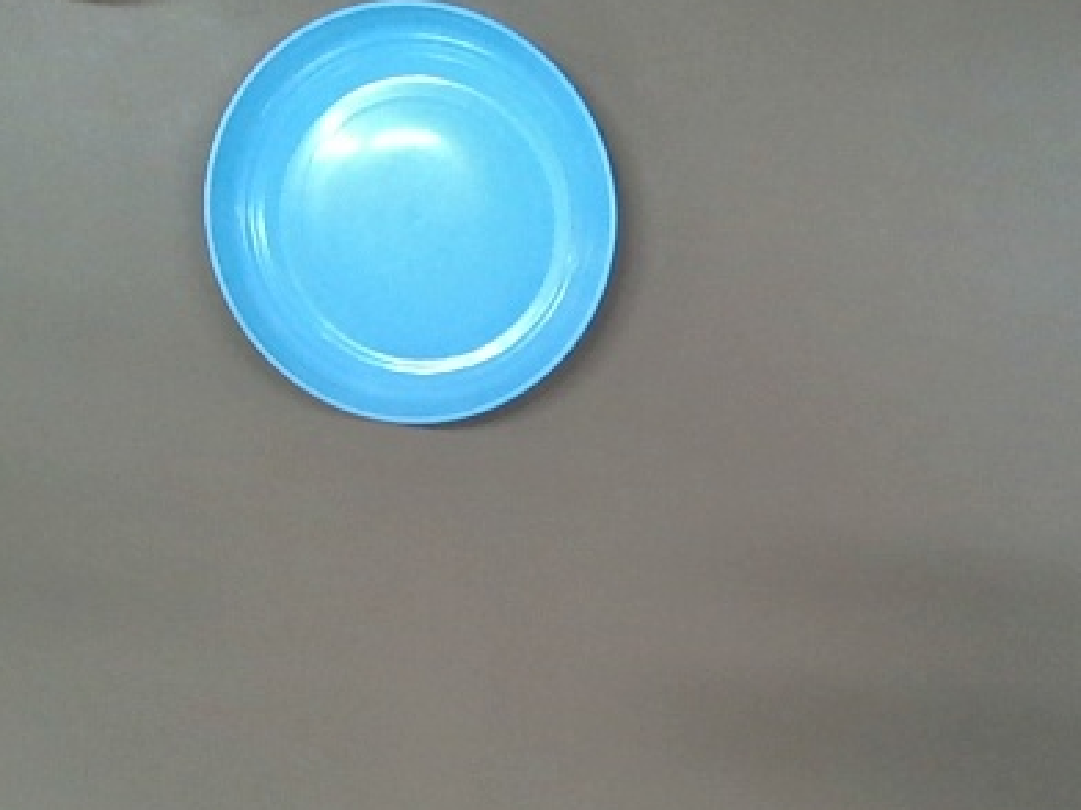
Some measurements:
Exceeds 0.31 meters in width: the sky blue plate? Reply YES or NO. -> NO
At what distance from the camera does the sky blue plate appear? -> ~0.533 meters
